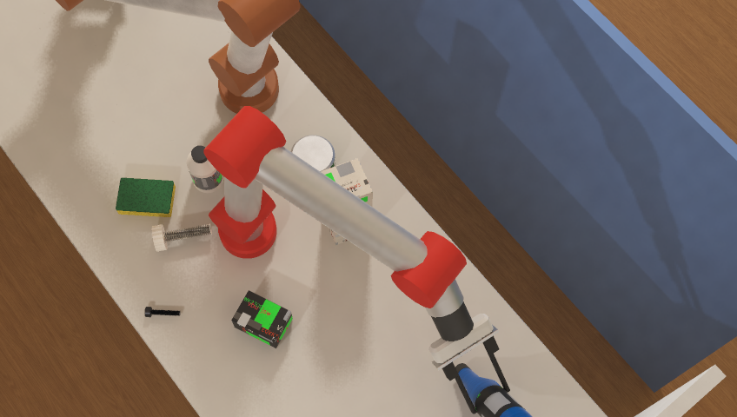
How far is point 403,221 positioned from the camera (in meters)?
1.871

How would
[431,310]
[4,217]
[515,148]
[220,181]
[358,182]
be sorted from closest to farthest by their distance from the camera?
[431,310] < [358,182] < [220,181] < [515,148] < [4,217]

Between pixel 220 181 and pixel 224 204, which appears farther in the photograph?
pixel 220 181

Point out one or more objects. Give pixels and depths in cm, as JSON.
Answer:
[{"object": "bolt", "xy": [175, 234], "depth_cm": 182.2}, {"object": "bottle", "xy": [489, 395], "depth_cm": 162.0}]

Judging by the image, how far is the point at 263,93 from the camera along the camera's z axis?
192.7 centimetres

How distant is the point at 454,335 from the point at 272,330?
35.4cm

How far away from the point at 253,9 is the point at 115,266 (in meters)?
0.584

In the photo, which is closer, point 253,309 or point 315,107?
point 253,309

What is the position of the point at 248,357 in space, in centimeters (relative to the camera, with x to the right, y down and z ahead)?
(-21.4, 26.7, 177.0)

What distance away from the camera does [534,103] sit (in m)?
1.959

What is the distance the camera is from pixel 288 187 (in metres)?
1.430

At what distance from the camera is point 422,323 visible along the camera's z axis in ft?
5.899

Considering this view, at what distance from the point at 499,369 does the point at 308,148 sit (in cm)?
56.3

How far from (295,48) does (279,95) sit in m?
0.771

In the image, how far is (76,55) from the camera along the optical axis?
1991 millimetres

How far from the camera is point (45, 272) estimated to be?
8.072ft

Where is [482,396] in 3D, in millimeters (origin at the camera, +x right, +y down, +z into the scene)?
(188, 310, 1629)

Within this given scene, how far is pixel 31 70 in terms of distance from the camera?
1.977m
